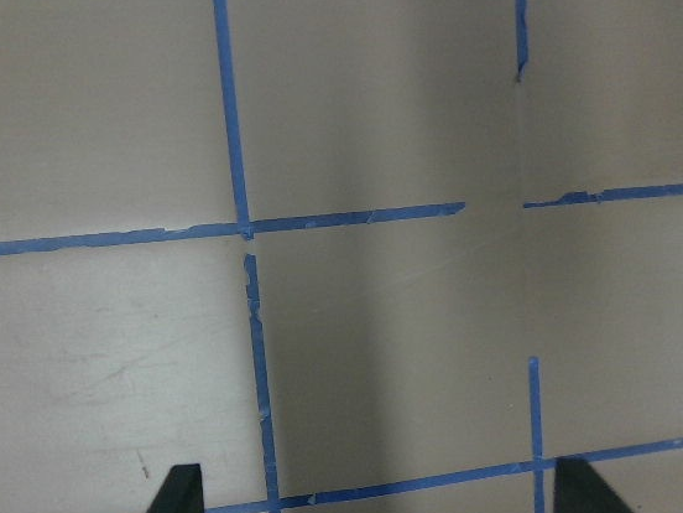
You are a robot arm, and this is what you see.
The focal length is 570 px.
the spot at pixel (631, 378) distance from viewpoint - 53.2 cm
further back: the spot at pixel (475, 438) or the spot at pixel (50, 48) - the spot at pixel (475, 438)
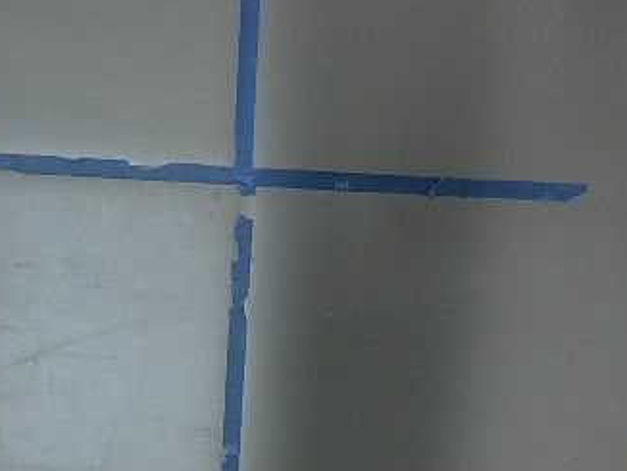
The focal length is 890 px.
the spot at pixel (179, 123) distance from viewpoint - 47.9 cm
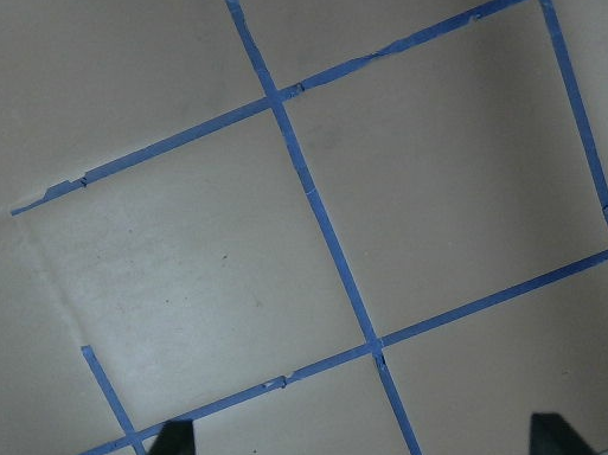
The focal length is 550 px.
the spot at pixel (142, 18) distance from viewpoint - 45.5 cm
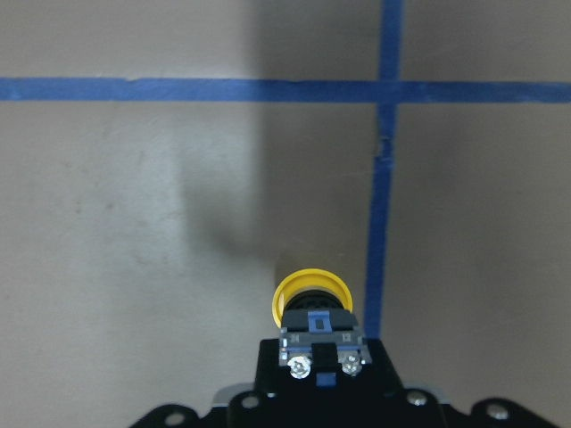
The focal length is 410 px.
the spot at pixel (284, 306) distance from viewpoint - 18.7 cm
